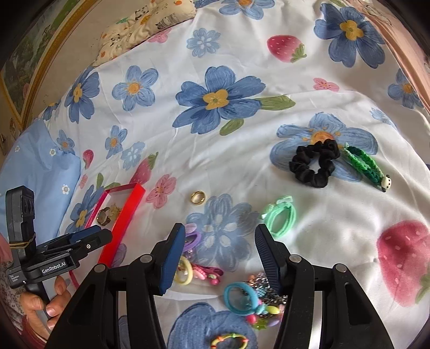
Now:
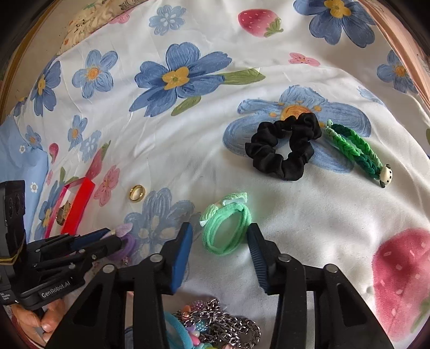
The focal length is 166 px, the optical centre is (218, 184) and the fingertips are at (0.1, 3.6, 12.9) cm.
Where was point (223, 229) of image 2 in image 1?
[277, 220]
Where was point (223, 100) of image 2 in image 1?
[264, 124]
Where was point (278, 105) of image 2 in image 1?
[308, 131]
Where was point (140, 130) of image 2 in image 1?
[191, 145]
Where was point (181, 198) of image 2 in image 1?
[240, 201]
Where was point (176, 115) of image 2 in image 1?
[225, 134]
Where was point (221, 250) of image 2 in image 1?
[277, 234]
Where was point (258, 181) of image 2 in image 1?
[298, 188]
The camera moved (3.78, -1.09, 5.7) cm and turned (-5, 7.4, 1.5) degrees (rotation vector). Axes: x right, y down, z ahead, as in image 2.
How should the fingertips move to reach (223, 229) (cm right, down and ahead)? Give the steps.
Same point in image 1: (277, 220)
Lens distortion: too large to triangulate
Depth by eye ≈ 12.2 cm
Right of the camera = (x - centre x) * depth / focal length = (223 - 218) * 12.2 / 166 = 0.4 cm
Down from the camera = (y - centre y) * depth / focal length = (229 - 184) * 12.2 / 166 = 3.3 cm
From the fingertips = (right, down, depth) - fingertips = (0.4, 3.3, 12.2) - (0.1, 3.6, 12.9) = (0.3, -0.3, -0.7) cm
Between the fingers? yes
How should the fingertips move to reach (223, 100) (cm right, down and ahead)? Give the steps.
Same point in image 1: (264, 124)
Lens distortion: too large to triangulate
Depth by eye ≈ 23.4 cm
Right of the camera ≈ 0.8 cm
Down from the camera ≈ -13.1 cm
From the fingertips = (right, down, depth) - fingertips = (0.8, -13.1, 23.4) - (0.1, 3.6, 12.9) = (0.7, -16.7, 10.5) cm
Between the fingers? no
